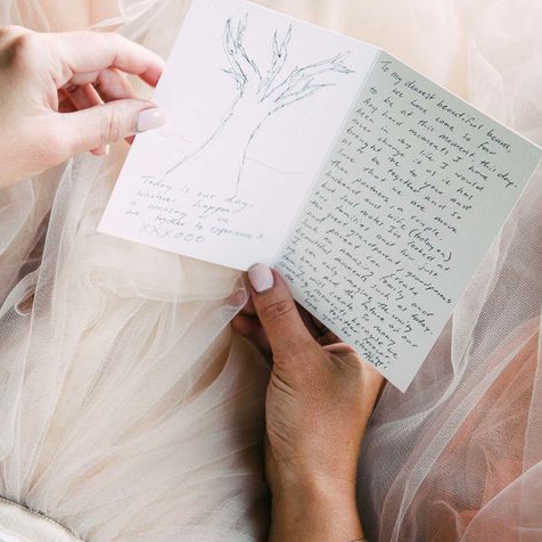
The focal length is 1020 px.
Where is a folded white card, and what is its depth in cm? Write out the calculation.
Pixel: (321, 174)
Edge pixels: (157, 89), (482, 256)
Size in pixels = √((482 - 157)² + (256 - 89)²) = 365 px
Actual size ≈ 19.9 cm
Distance = focal length · actual size / size in pixels = 1020 · 19.9 / 365 = 55.6 cm
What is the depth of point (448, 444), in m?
0.557
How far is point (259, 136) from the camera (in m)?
0.553
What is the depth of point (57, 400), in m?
0.574
